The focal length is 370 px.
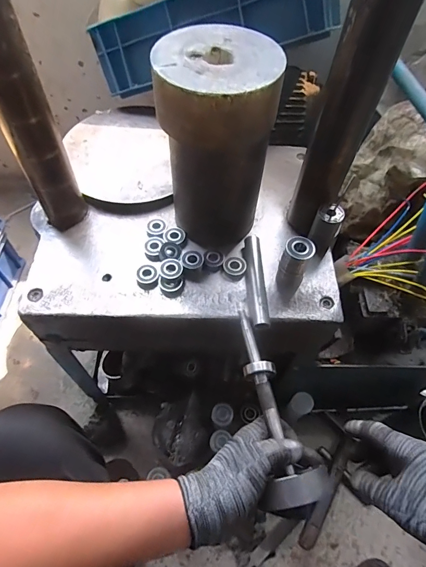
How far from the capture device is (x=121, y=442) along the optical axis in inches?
32.13

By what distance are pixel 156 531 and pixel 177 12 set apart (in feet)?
2.431

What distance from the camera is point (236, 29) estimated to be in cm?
43.4

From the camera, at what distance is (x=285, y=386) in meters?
0.741

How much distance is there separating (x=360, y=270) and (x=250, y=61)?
1.275ft

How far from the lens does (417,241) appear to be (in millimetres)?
595

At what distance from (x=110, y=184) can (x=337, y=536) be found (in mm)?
813

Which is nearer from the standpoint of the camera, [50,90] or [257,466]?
[257,466]

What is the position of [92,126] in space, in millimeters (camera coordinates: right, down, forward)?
(-229, -298, 696)

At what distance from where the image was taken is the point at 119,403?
859 mm

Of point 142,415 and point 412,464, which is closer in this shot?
point 412,464

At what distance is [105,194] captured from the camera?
0.599m

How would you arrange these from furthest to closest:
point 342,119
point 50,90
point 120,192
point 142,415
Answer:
point 50,90 → point 142,415 → point 120,192 → point 342,119

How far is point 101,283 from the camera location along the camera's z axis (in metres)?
0.541

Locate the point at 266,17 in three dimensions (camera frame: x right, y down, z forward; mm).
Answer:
(89, -445, 612)

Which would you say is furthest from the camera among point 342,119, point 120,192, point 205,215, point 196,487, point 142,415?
point 142,415

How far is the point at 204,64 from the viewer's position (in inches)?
15.50

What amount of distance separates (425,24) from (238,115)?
822 millimetres

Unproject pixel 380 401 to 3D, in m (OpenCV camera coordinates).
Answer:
(0.402, 0.284, 0.879)

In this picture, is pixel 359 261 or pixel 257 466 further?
pixel 359 261

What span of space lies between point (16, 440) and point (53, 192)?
1.108 ft

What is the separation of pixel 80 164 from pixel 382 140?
0.570 metres

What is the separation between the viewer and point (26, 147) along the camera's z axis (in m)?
0.474
